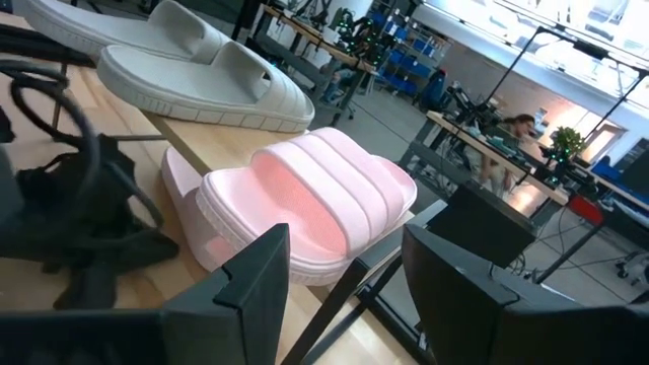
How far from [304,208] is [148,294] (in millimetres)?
203

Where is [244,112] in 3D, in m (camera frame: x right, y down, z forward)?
(-0.078, -0.068, 0.332)

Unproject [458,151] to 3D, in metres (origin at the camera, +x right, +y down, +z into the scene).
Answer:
(1.239, -0.257, 3.005)

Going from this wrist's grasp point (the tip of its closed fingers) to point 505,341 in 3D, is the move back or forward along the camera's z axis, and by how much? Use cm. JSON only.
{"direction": "back", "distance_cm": 5.0}

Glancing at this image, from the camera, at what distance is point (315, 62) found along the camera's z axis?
3601 mm

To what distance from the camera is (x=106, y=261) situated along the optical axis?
0.261m

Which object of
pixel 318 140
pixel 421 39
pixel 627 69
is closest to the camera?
pixel 318 140

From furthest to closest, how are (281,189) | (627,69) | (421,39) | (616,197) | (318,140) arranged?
1. (421,39)
2. (627,69)
3. (616,197)
4. (318,140)
5. (281,189)

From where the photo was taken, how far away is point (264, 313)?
0.072 metres

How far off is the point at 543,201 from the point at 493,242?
1.990 ft

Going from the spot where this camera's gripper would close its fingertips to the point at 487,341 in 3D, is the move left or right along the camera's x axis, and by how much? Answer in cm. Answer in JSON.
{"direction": "right", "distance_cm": 2.2}

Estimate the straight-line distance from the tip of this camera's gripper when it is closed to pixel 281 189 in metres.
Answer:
0.112

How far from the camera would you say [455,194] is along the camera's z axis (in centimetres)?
245.6

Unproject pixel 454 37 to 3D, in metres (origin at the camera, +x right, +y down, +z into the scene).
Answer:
(1.757, -1.898, 4.373)

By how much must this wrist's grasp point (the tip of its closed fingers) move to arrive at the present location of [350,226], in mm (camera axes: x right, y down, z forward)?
(6, 10, 92)

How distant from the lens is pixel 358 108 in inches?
200.23

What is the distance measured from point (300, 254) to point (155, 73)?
214 mm

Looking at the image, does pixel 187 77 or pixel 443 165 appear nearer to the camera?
pixel 187 77

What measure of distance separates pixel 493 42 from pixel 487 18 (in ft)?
1.030

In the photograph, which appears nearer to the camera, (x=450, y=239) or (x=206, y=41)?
(x=206, y=41)

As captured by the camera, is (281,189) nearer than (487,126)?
Yes

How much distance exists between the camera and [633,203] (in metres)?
2.274

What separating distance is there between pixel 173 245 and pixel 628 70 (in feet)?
12.019

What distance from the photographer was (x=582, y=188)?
2525mm

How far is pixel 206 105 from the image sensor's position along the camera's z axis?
0.989 ft

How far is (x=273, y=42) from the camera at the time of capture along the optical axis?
11.753 feet

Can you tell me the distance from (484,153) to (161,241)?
278.5cm
